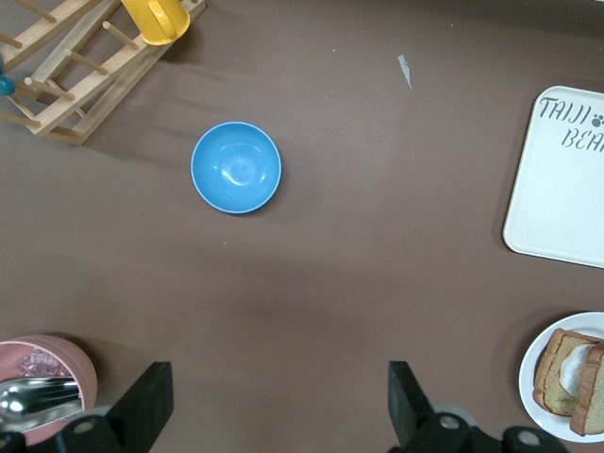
> If a marble started at the plate at (583,323) and rolled straight toward the right edge of the photo, would it cross the photo's centre line?
no
> To tow the plate at (583,323) toward the nearer side edge of the picture, do you pull it right?
yes
